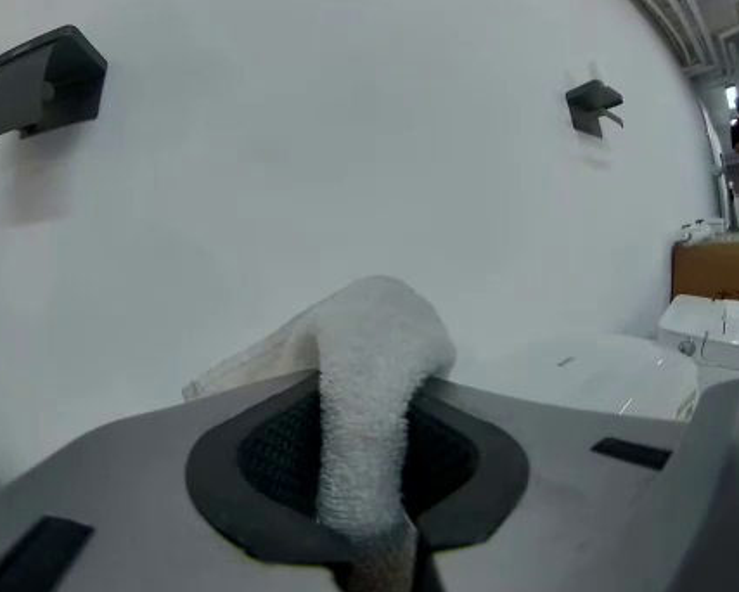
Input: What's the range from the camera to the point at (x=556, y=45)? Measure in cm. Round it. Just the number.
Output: 47
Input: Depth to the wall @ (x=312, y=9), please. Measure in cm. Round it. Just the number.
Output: 28
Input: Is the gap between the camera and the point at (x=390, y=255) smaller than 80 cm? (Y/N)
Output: Y
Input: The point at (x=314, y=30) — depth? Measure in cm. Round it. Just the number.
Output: 29
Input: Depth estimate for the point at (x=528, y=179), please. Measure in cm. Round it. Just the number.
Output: 47
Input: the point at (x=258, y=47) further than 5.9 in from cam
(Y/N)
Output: Y
